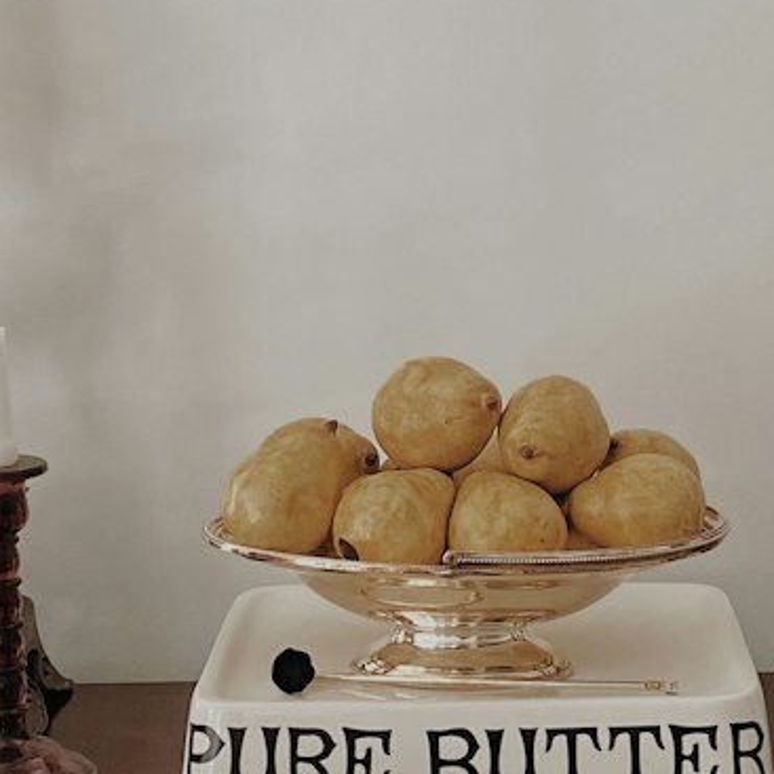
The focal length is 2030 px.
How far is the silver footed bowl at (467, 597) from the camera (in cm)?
129.2
